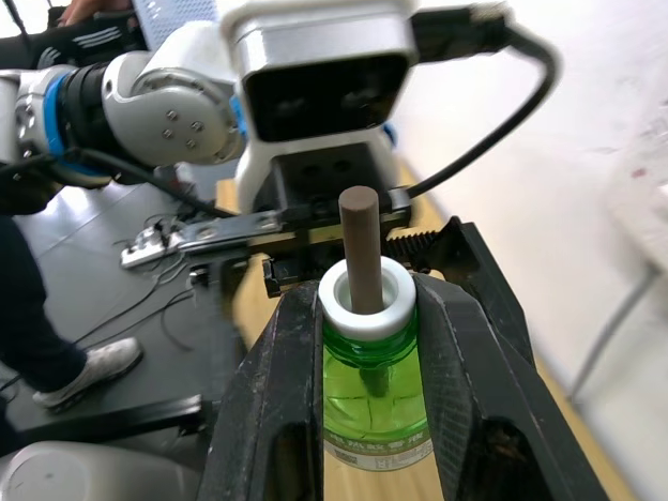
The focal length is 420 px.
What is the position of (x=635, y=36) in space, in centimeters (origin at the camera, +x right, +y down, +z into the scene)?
(18.8, -13.3, 25.7)

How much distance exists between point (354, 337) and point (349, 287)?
0.012 meters

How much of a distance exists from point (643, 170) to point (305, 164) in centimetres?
21.8

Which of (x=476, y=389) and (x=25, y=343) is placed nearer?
(x=476, y=389)

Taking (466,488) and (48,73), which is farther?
(48,73)

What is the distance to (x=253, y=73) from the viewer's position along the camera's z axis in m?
0.099

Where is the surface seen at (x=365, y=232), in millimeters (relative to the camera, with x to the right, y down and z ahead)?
(6, -3, 78)

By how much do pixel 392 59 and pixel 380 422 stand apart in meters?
0.090

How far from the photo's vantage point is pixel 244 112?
0.398 ft

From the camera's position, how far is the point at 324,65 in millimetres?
101

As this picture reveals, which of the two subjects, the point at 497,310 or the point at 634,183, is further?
the point at 634,183

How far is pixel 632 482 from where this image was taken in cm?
31.8

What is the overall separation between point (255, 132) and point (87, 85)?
0.147 metres

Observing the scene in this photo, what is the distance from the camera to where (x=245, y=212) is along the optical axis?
169 mm

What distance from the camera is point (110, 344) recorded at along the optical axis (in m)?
1.062

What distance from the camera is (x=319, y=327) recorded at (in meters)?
0.077

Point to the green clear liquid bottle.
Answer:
[369,405]

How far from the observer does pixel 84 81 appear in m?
0.221
